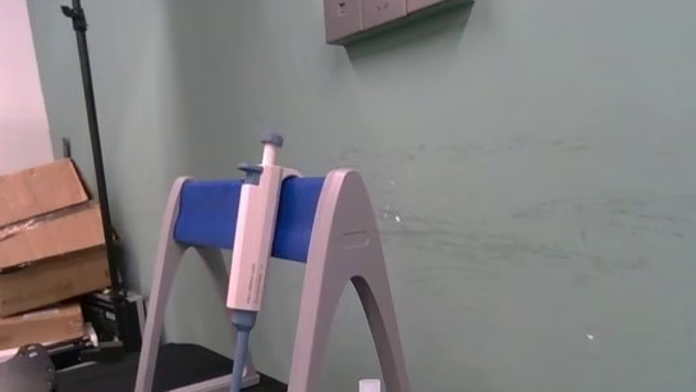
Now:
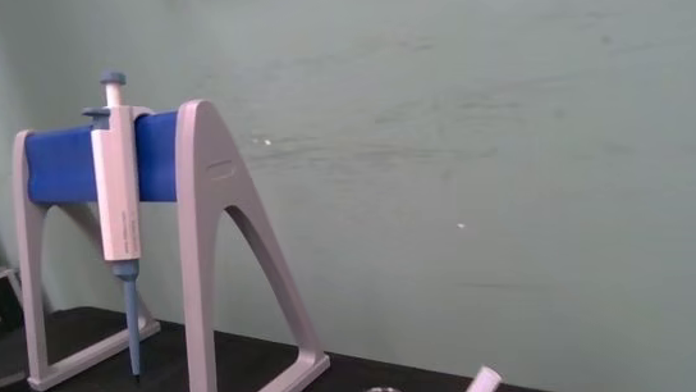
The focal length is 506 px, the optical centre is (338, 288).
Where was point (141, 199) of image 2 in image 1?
[272, 254]
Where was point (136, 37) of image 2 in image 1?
[295, 109]
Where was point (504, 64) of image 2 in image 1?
[669, 174]
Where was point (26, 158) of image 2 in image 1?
[179, 200]
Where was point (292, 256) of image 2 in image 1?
[401, 335]
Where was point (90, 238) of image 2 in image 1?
[216, 283]
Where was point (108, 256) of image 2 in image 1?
[229, 303]
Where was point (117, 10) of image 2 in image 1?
[284, 85]
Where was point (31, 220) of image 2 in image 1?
[169, 257]
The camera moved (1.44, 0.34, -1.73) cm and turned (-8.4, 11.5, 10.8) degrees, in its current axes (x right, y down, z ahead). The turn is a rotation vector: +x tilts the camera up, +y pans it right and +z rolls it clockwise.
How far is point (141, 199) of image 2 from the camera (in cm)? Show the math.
Same point in image 1: (272, 254)
Lens distortion: small
With the camera's turn undone = (272, 254) rotated by (8.4, -11.5, -10.8) degrees = (149, 199)
Disparity in x = 149 - 141 = 8 px, too small to triangulate
Estimated depth ~ 41.5 cm
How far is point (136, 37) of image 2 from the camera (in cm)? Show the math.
Same point in image 1: (295, 109)
Lens distortion: small
With the camera's turn undone = (295, 109) rotated by (8.4, -11.5, -10.8) degrees = (138, 33)
Disparity in y = 33 - 37 = -4 px, too small to triangulate
Estimated depth ~ 88.0 cm
